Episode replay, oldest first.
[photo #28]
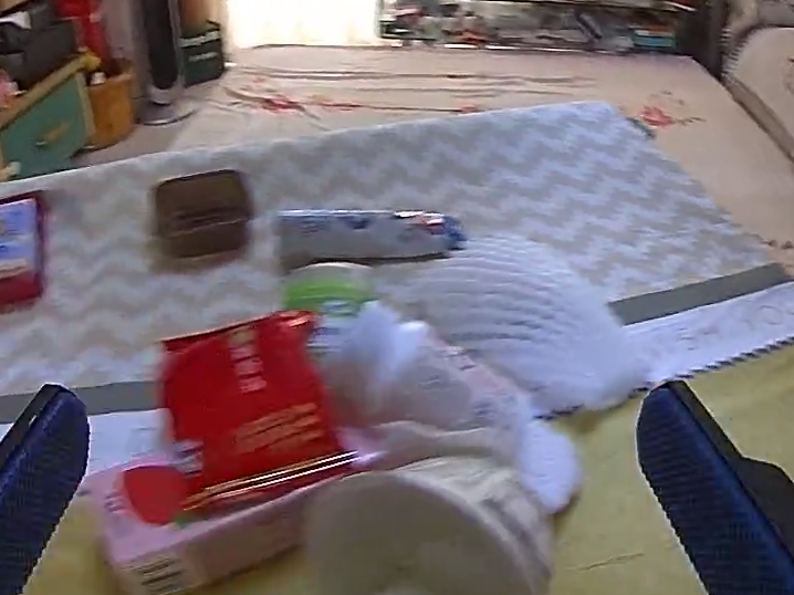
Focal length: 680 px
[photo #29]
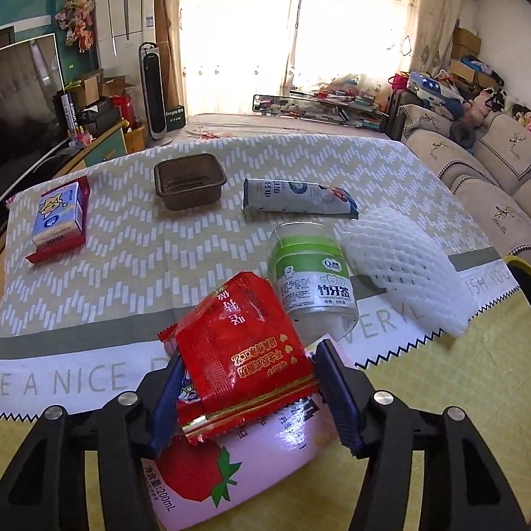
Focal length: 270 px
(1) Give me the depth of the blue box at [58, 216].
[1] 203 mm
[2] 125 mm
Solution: 1
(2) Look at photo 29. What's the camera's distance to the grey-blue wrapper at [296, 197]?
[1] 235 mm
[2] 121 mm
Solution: 1
